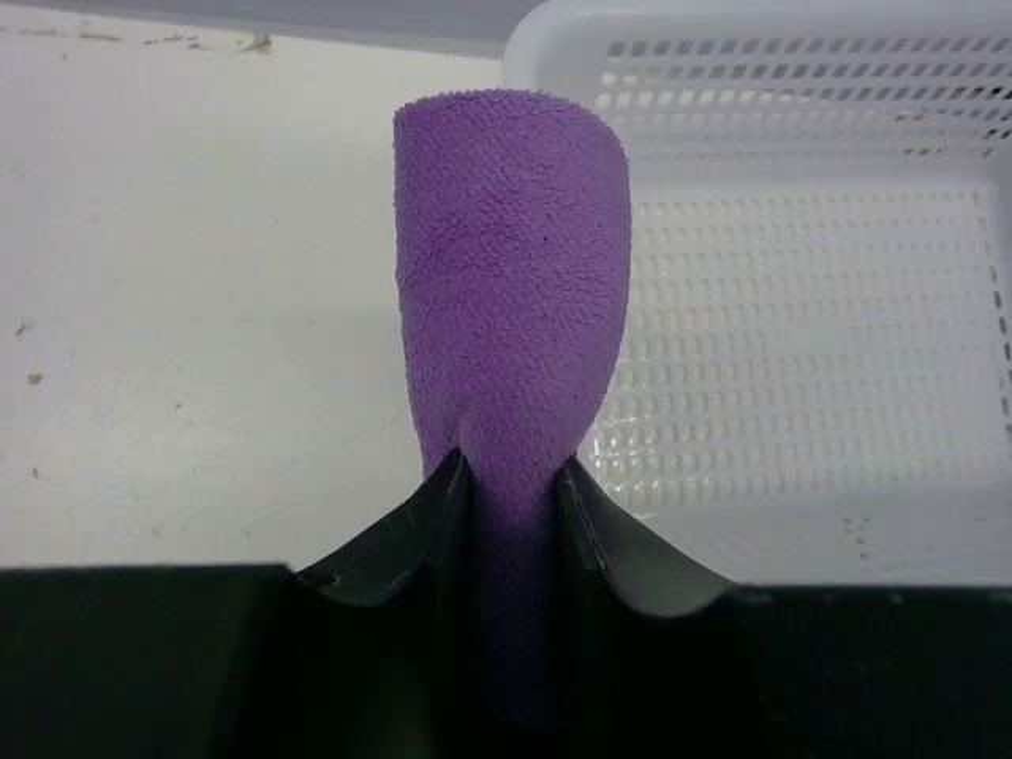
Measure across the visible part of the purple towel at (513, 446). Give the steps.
True span ≈ 13.5 cm
Opposite edges: (513, 92), (513, 720)
Span in pixels = 720 - 92 = 628 px
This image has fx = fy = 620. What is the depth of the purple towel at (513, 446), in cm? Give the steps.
Depth = focal length · true span / span in pixels = 620 · 13.5 / 628 = 13.3 cm
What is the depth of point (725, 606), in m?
0.039
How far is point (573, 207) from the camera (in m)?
0.141
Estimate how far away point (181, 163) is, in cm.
33.3
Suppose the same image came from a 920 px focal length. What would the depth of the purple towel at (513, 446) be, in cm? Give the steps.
Depth = focal length · true span / span in pixels = 920 · 13.5 / 628 = 19.8 cm
